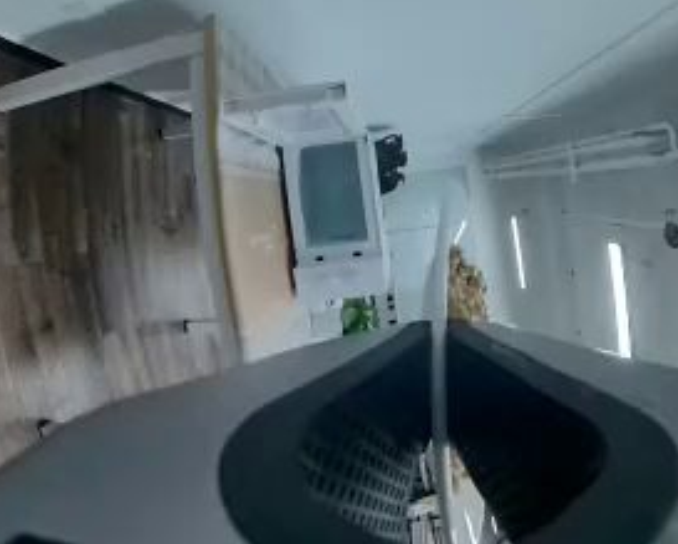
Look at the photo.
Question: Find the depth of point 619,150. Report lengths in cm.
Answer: ~227.3cm

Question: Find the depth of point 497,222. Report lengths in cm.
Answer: ~621.8cm

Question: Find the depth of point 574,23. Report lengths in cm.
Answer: ~93.7cm

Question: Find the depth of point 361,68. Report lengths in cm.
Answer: ~135.3cm

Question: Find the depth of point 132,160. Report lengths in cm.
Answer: ~149.1cm

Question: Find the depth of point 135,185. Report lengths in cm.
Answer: ~151.9cm

